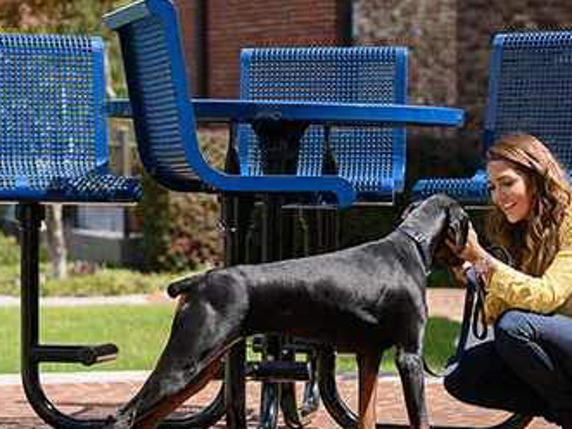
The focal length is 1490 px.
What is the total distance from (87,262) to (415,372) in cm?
1357

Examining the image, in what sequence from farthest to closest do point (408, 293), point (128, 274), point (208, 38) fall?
point (208, 38)
point (128, 274)
point (408, 293)

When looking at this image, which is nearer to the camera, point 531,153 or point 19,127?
point 531,153

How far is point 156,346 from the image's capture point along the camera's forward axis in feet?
36.0

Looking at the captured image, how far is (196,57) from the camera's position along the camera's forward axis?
23.7 meters

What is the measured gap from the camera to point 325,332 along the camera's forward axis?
4996mm

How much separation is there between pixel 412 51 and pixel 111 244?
433cm

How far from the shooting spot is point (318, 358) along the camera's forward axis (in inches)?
249

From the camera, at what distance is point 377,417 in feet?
22.4

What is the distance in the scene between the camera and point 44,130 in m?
6.76

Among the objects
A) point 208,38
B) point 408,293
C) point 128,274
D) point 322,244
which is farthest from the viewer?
point 208,38

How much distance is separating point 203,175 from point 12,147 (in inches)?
67.2

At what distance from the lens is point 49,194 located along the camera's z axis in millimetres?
6148

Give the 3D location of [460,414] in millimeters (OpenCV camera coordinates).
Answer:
(819, 937, 6980)

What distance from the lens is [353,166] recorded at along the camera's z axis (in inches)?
278

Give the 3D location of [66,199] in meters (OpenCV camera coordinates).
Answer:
(-0.90, -0.06, 6.17)

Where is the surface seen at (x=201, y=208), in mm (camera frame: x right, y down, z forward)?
(-926, -66, 16383)

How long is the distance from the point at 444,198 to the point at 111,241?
1295 centimetres

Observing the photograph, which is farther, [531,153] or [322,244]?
[322,244]

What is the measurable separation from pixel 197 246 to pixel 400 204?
7.71 ft

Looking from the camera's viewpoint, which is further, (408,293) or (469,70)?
(469,70)

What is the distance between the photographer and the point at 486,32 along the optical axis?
645 inches

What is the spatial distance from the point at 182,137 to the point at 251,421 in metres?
2.03
